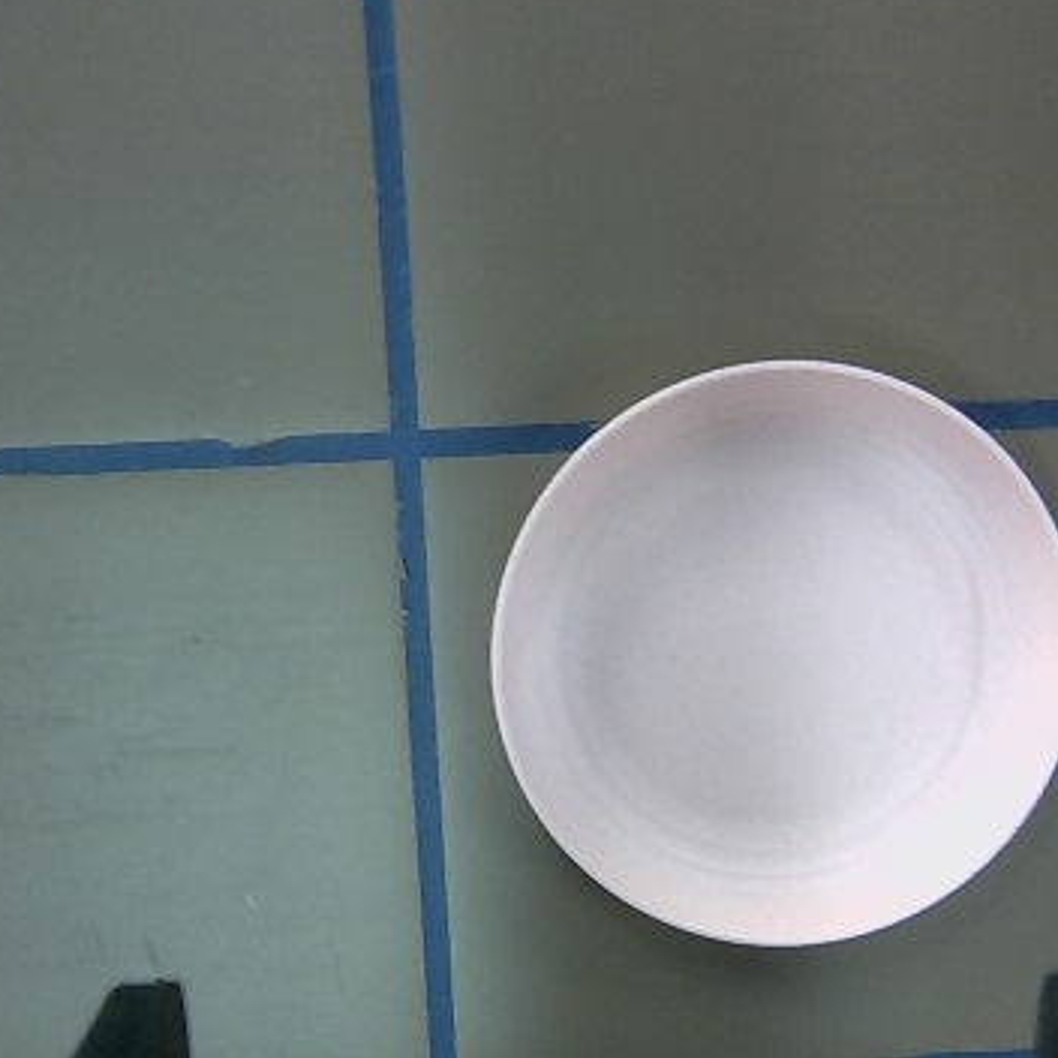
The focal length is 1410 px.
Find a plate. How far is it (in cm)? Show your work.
Position in the image: (785, 698)
Endpoints: (787, 362), (787, 945)
Size in the image = 945 - 362 = 583 px
True size ~ 19.4 cm
Depth = focal length * true size / size in the image = 1410 * 19.4 / 583 = 46.9 cm
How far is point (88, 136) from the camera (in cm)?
45.7
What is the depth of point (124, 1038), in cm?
12.9
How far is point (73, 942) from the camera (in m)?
0.506
